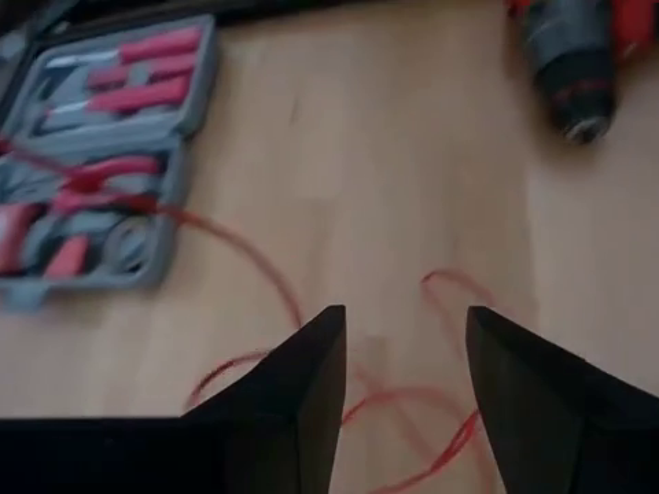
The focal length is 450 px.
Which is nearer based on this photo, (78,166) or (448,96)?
(448,96)

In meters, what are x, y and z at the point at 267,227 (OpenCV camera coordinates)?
(-0.044, -0.014, 0.326)

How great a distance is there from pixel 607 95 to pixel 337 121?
18.5 centimetres

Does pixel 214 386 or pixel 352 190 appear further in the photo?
pixel 352 190

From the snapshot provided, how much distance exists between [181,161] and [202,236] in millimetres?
64

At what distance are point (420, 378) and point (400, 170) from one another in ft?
0.461

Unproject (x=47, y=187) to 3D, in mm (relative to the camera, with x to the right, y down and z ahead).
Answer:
(-236, -50, 393)

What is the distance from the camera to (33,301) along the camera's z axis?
0.336 metres

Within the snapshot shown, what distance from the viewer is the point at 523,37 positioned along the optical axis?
0.281 meters

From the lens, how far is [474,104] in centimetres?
30.8

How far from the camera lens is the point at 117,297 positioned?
0.347 meters

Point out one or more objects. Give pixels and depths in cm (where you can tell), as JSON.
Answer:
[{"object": "red cord", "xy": [393, 398]}, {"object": "tool case", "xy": [70, 163], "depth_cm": 39.5}, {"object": "drill", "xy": [585, 55], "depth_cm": 24.4}]

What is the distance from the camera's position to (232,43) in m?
0.421

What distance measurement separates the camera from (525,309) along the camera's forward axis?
0.243 meters

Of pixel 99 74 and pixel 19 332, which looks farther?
pixel 99 74

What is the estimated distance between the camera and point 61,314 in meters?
0.359

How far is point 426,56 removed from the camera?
1.114 feet

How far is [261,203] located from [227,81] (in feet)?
0.453
